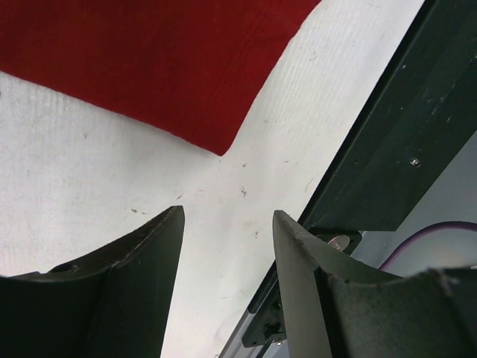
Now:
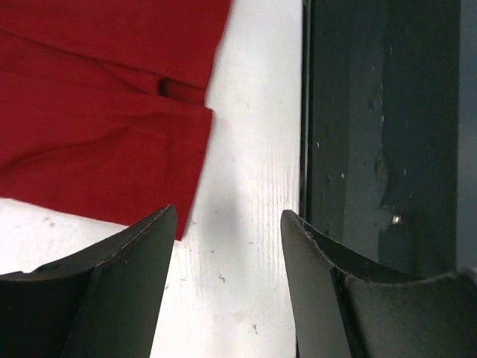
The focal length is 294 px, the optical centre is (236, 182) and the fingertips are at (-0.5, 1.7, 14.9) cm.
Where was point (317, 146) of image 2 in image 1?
[401, 67]
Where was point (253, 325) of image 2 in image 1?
[256, 232]
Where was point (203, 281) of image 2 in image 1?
[223, 193]
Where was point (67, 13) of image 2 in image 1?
out of view
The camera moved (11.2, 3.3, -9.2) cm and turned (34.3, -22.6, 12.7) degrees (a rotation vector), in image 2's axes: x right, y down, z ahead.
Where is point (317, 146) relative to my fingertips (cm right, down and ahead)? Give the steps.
Same point in image 1: (401, 67)
Lens distortion: small
With the camera's turn undone = (401, 67) rotated by (-34.3, 22.6, -12.7) degrees = (557, 186)
Disparity in x = 557 - 317 = 240 px
Pixels from centre = 557 - 236 = 321 px
Depth = (focal length * move right - pixels from centre * move ahead) / disparity = (294 * 11.2 - 321 * (-9.2)) / 240 = (3292.8 - (-2953.2)) / 240 = 6246 / 240 = 26.0 cm
Right of the camera = (x - centre x) * depth / focal length = (317 - 236) * 26.0 / 294 = 7.2 cm
Down from the camera = (y - centre y) * depth / focal length = (146 - 182) * 26.0 / 294 = -3.2 cm
Offset = (right, down, depth) - fingertips = (7.2, -3.2, 26.0) - (-0.5, 1.7, 14.9) = (7.7, -4.9, 11.1) cm
Between the fingers? no
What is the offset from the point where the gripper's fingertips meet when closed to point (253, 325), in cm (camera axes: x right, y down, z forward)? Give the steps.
Same point in image 1: (256, 232)
Lens distortion: small
With the camera's turn undone = (256, 232) rotated by (-34.3, 22.6, -12.7) degrees = (467, 468)
Disparity in x = 467 - 253 = 214 px
Pixels from centre = 467 - 236 = 231 px
Depth = (focal length * move right - pixels from centre * move ahead) / disparity = (294 * 11.2 - 231 * (-9.2)) / 214 = (3292.8 - (-2125.2)) / 214 = 5418 / 214 = 25.3 cm
Right of the camera = (x - centre x) * depth / focal length = (253 - 236) * 25.3 / 294 = 1.5 cm
Down from the camera = (y - centre y) * depth / focal length = (325 - 182) * 25.3 / 294 = 12.3 cm
Offset = (right, down, depth) - fingertips = (1.5, 12.3, 25.3) - (-0.5, 1.7, 14.9) = (2.0, 10.6, 10.4) cm
Between the fingers? no
